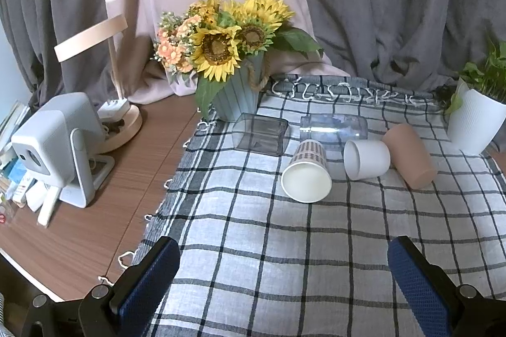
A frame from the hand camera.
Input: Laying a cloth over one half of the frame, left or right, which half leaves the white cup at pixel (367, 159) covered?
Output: Right.
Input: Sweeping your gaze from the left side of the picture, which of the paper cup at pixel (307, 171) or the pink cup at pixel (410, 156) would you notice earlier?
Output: The paper cup.
